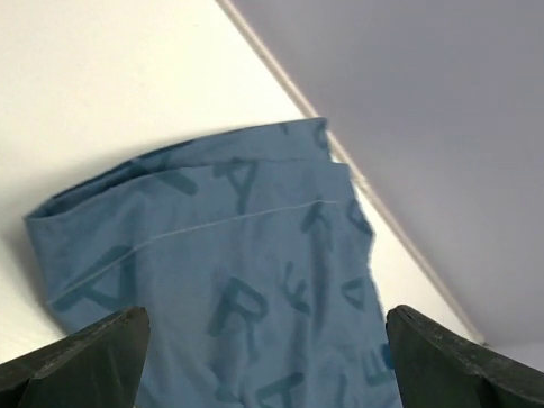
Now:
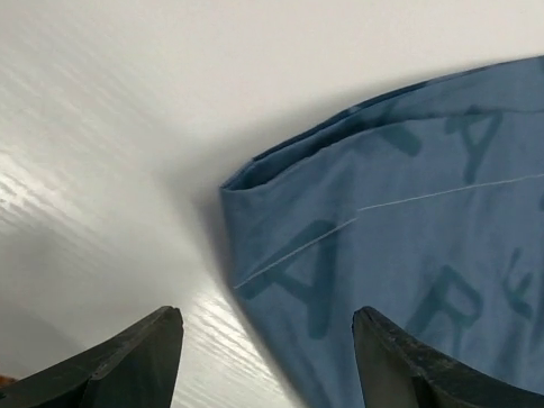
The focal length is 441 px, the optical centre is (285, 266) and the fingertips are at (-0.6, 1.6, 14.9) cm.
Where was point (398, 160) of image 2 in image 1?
[179, 198]
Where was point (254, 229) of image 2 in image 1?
[60, 251]
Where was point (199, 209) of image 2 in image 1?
[5, 240]
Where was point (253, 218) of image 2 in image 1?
[57, 241]
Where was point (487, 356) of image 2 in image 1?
[279, 344]
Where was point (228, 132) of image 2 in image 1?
[27, 175]
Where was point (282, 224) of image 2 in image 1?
[86, 248]
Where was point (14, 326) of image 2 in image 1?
out of view
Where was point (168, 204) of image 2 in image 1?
out of view
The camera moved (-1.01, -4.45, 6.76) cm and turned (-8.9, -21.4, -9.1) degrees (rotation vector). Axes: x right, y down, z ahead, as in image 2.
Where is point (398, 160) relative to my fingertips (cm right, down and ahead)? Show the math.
In image 1: (179, 198)
Lens distortion: small
Without the rotation = (179, 198) rotated by (8.9, 21.4, 9.1) degrees = (363, 123)
Disparity in y = 123 - 160 = -37 px
Pixels from centre = 123 - 266 = -143 px
Depth = (focal length × move down - pixels from centre × move ahead) / disparity = (441 × (-4.45) - (-143) × 6.76) / (-37) = (-1962.45 - (-966.68)) / (-37) = -995.77 / (-37) = 26.9 cm
Right of the camera = (x - centre x) × depth / focal length = (398 - 285) × 26.9 / 441 = 6.9 cm
Down from the camera = (y - centre y) × depth / focal length = (160 - 266) × 26.9 / 441 = -6.5 cm
Offset = (right, down, depth) - fingertips = (6.9, -6.5, 26.9) - (-0.6, 1.6, 14.9) = (7.5, -8.1, 12.0) cm
Between the fingers? no
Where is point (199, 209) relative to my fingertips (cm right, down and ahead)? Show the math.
In image 1: (5, 240)
Lens distortion: small
Without the rotation = (5, 240) rotated by (8.9, 21.4, 9.1) degrees = (206, 151)
Disparity in y = 151 - 209 = -58 px
Pixels from centre = 151 - 266 = -115 px
Depth = (focal length × move down - pixels from centre × move ahead) / disparity = (441 × (-4.45) - (-115) × 6.76) / (-58) = (-1962.45 - (-777.4)) / (-58) = -1185.05 / (-58) = 20.4 cm
Right of the camera = (x - centre x) × depth / focal length = (199 - 285) × 20.4 / 441 = -4.0 cm
Down from the camera = (y - centre y) × depth / focal length = (209 - 266) × 20.4 / 441 = -2.6 cm
Offset = (right, down, depth) - fingertips = (-4.0, -2.6, 20.4) - (-0.6, 1.6, 14.9) = (-3.4, -4.2, 5.5) cm
Between the fingers? no
